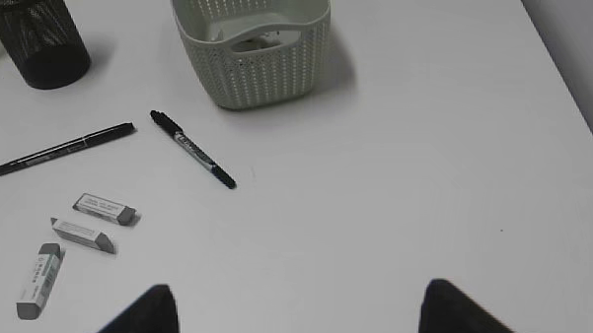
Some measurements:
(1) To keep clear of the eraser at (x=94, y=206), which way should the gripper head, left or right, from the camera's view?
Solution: right
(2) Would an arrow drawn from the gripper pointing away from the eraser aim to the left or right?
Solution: right
